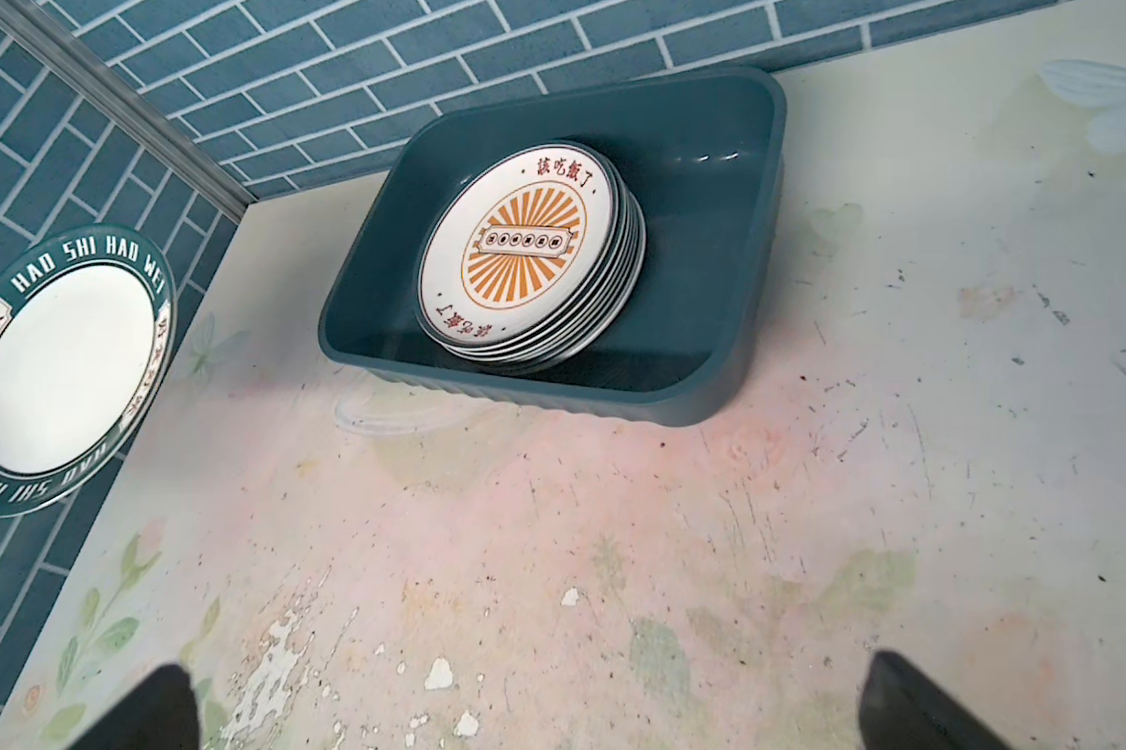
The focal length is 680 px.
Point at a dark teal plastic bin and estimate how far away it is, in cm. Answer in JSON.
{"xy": [690, 135], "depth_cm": 52.8}
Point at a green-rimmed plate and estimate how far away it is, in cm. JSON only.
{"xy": [63, 347], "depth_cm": 43.6}
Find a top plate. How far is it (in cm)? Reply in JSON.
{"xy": [523, 235], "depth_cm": 52.4}
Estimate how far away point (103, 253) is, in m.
0.439
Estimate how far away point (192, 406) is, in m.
0.732
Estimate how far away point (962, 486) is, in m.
0.349
